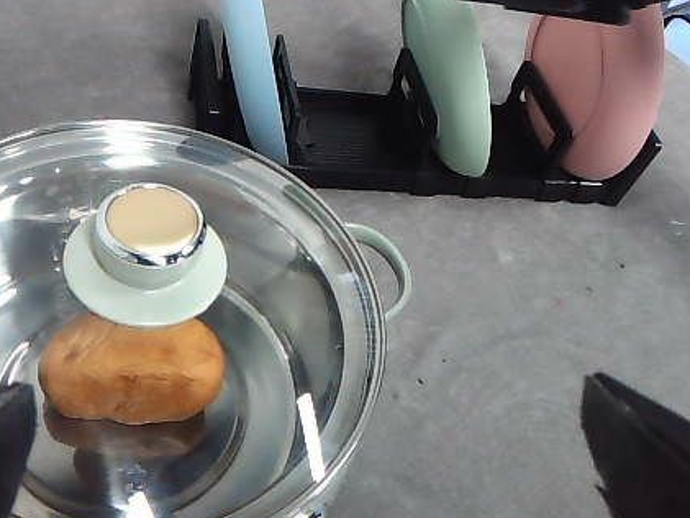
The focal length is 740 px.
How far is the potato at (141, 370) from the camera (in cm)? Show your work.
Actual span: about 9.3 cm
Edges: (39, 364), (223, 375)
Span in the image = sqrt((223 - 39)^2 + (375 - 364)^2) = 184 px
Distance from the camera = focal length * actual span / span in the image = 740 * 9.3 / 184 = 37.4 cm
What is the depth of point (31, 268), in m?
0.42
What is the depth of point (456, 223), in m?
0.65
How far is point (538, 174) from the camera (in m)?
0.69
